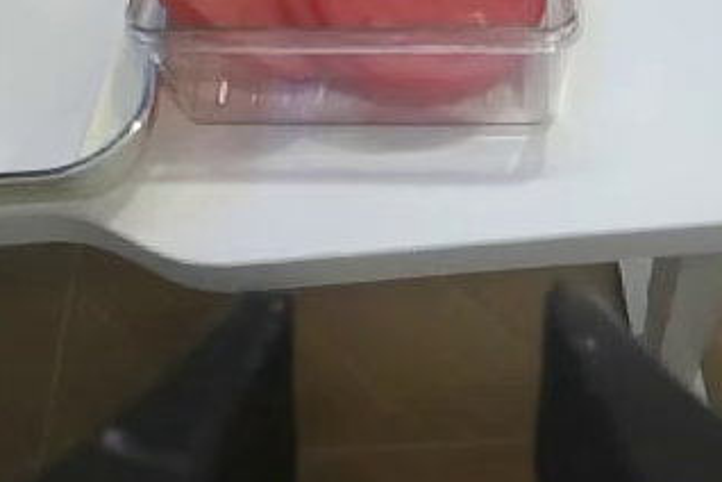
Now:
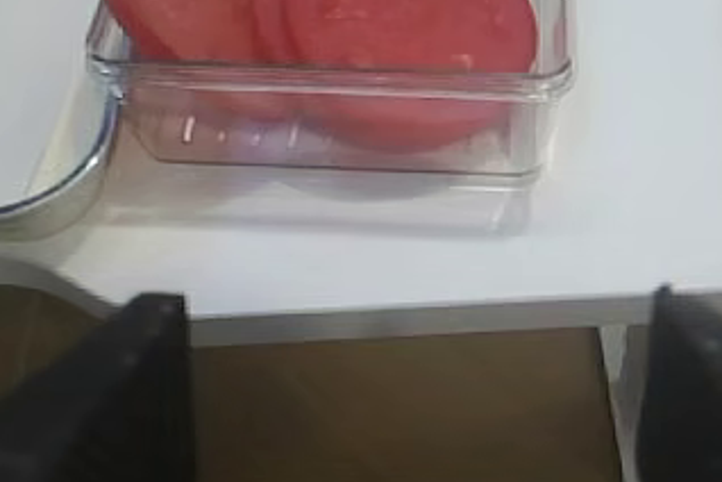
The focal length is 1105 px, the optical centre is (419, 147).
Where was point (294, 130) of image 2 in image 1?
[320, 89]
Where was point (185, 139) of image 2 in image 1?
[220, 102]
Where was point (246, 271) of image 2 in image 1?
[282, 221]
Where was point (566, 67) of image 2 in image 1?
[573, 19]
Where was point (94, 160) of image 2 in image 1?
[138, 123]
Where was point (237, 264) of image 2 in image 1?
[273, 215]
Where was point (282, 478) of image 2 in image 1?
[318, 442]
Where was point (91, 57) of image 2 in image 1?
[132, 28]
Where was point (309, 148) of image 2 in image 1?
[336, 106]
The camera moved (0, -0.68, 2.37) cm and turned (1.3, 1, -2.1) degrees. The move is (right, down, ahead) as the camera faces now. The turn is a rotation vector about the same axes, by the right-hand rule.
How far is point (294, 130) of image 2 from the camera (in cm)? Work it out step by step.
Match in image 1: (320, 89)
Lens distortion: small
Without the rotation = (320, 89) rotated by (-1.3, -1, 2.1) degrees = (302, 110)
Parallax in y = 110 - 130 = -20 px
Pixels from centre = 110 - 147 = -37 px
Depth = (focal length * move down - pixels from centre * move ahead) / parallax = (1105 * (-0.68) - (-37) * 2.37) / (-20) = (-751.4 - (-87.69)) / (-20) = -663.71 / (-20) = 33.2 cm
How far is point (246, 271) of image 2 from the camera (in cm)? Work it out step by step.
Match in image 1: (282, 221)
Lens distortion: small
Without the rotation = (282, 221) rotated by (-1.3, -1, 2.1) degrees = (259, 241)
Parallax in y = 241 - 271 = -30 px
Pixels from centre = 241 - 147 = 94 px
Depth = (focal length * move down - pixels from centre * move ahead) / parallax = (1105 * (-0.68) - 94 * 2.37) / (-30) = (-751.4 - 222.78) / (-30) = -974.18 / (-30) = 32.5 cm
